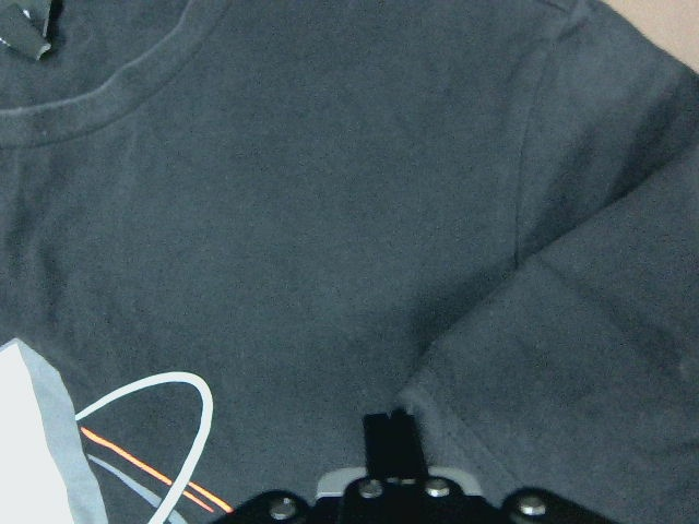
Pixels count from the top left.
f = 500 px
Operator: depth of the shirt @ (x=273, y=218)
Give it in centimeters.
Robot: Roughly 19.6 centimeters.
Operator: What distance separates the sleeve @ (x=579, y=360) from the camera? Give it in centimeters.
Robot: Approximately 17.6 centimeters.
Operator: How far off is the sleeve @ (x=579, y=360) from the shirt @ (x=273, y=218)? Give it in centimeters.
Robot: My estimate is 12.3 centimeters.
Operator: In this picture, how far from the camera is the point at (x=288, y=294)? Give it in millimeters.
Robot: 192 millimeters from the camera.
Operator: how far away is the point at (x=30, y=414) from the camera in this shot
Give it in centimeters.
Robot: 19.3 centimeters.
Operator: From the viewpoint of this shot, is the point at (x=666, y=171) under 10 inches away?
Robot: Yep.
